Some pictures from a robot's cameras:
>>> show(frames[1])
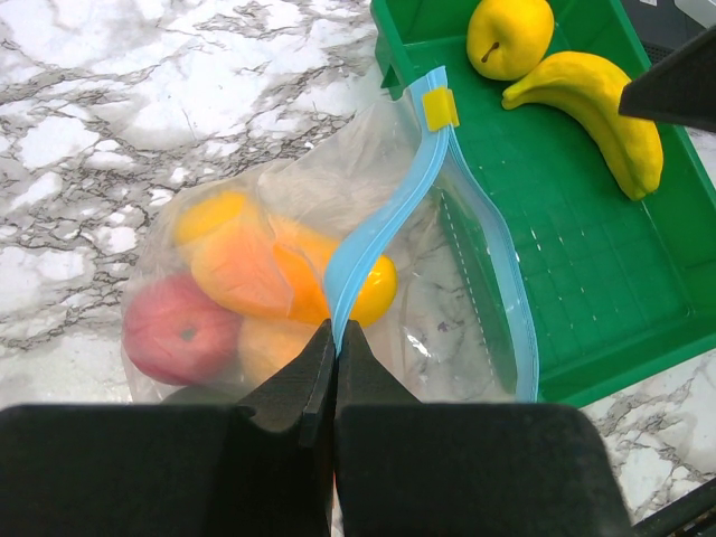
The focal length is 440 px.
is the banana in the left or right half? right
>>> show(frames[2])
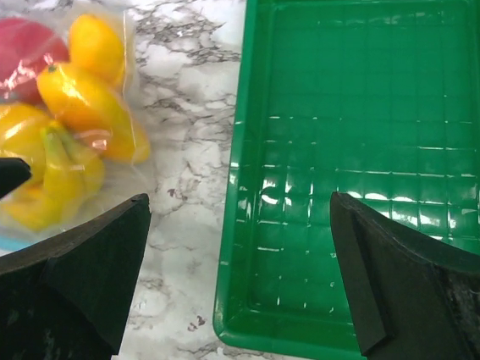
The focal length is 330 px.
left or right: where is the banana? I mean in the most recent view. left
